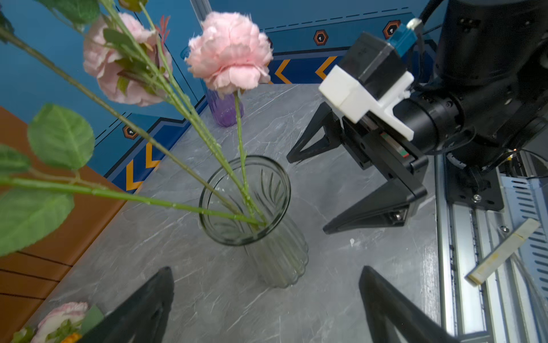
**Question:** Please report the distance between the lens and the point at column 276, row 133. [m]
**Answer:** 0.564 metres

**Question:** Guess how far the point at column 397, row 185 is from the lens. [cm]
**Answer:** 15.6 centimetres

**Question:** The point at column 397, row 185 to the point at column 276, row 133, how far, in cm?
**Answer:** 42.9 centimetres

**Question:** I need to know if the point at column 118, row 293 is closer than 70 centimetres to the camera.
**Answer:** Yes

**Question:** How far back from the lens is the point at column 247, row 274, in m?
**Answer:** 0.359 metres

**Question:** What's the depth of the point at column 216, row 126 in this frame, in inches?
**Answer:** 26.4 inches

